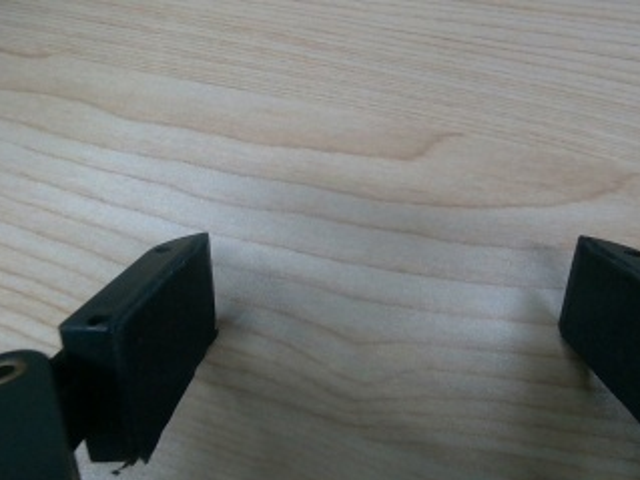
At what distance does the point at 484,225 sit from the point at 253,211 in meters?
0.061

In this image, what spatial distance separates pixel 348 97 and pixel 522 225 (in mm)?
64

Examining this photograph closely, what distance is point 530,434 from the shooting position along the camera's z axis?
0.289 feet

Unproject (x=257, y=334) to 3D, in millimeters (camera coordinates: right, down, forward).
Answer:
(-14, 22, 102)

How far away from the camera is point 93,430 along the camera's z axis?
6.4 centimetres

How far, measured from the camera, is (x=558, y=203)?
0.113 metres

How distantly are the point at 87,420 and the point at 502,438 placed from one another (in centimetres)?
7.7

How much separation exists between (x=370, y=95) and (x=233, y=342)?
0.084 metres

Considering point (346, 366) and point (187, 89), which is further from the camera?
point (187, 89)

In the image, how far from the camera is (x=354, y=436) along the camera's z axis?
0.090 m

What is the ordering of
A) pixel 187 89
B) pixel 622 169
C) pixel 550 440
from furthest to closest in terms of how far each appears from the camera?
1. pixel 187 89
2. pixel 622 169
3. pixel 550 440

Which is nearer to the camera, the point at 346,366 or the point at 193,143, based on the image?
the point at 346,366

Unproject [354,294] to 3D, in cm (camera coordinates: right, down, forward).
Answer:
(0.8, 1.3, 10.5)

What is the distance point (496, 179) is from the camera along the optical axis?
4.63 inches

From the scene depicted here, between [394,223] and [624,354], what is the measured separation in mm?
58

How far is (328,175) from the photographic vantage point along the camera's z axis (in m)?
0.121

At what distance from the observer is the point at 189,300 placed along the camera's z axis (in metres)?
0.080

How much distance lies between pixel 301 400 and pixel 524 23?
5.62 inches

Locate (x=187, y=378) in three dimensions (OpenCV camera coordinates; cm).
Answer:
(-2.4, 2.5, 7.9)

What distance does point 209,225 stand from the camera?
116 millimetres

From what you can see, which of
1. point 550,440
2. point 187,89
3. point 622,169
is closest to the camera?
point 550,440

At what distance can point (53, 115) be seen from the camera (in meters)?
0.137

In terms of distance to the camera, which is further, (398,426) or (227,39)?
(227,39)
